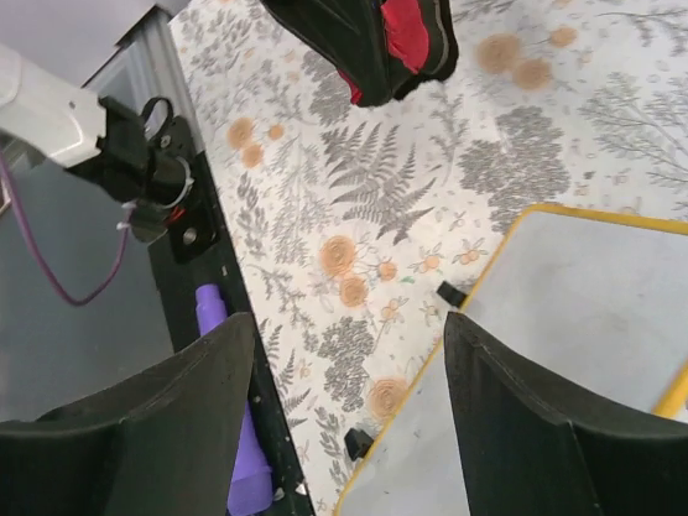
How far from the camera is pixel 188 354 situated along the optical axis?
105 mm

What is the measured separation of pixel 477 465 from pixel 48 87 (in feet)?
1.554

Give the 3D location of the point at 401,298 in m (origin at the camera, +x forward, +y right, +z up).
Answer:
(0.438, 0.052, -0.037)

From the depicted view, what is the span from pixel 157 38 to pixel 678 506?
0.815 metres

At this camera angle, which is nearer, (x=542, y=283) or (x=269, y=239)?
(x=542, y=283)

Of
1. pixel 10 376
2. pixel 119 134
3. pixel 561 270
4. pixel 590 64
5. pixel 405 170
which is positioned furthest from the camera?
pixel 10 376

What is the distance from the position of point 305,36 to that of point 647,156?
27.4 centimetres

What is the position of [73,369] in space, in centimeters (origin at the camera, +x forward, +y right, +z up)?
(66.1, -36.7, -15.1)

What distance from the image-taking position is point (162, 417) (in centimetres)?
7.9

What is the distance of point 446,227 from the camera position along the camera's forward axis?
0.430 m

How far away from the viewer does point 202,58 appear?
654 mm

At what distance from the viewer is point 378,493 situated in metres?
0.352

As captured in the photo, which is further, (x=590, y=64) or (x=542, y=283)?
(x=590, y=64)

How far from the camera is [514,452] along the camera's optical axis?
84mm

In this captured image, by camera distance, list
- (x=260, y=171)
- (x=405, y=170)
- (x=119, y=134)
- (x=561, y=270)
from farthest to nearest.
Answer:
(x=260, y=171), (x=119, y=134), (x=405, y=170), (x=561, y=270)

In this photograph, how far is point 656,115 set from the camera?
0.362 m

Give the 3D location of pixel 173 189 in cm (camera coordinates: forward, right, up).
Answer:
(57.9, -20.1, 8.1)

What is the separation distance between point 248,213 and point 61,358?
36.6 cm

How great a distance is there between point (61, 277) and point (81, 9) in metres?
0.386

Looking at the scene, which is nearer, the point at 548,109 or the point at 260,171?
the point at 548,109

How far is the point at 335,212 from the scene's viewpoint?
49.3 cm

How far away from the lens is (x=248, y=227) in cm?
55.0

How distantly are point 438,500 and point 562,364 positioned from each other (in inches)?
4.31
